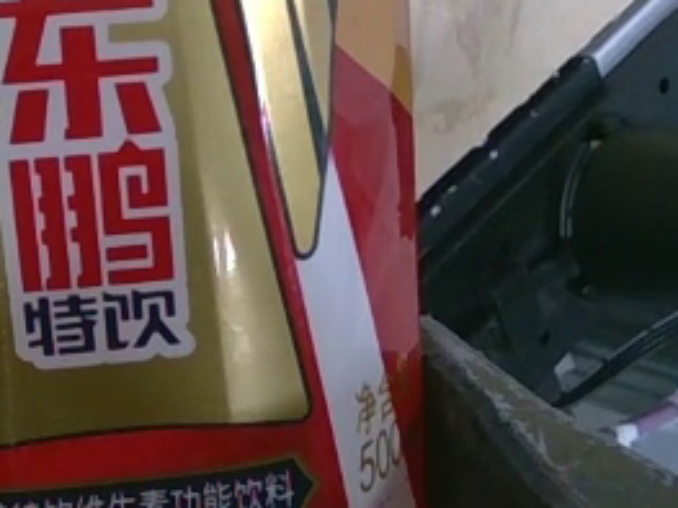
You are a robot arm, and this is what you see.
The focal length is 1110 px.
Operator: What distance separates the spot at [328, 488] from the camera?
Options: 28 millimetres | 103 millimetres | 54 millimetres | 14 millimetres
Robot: 103 millimetres
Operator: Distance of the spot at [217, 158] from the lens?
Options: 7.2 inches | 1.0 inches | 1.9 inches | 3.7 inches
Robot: 3.7 inches
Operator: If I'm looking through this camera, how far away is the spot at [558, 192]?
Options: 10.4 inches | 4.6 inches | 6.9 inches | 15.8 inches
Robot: 15.8 inches
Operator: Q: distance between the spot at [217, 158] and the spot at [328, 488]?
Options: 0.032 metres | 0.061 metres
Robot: 0.032 metres
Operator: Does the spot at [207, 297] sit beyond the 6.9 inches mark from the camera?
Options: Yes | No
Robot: No
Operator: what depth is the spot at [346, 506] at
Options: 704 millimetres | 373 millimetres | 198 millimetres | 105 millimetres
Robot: 105 millimetres
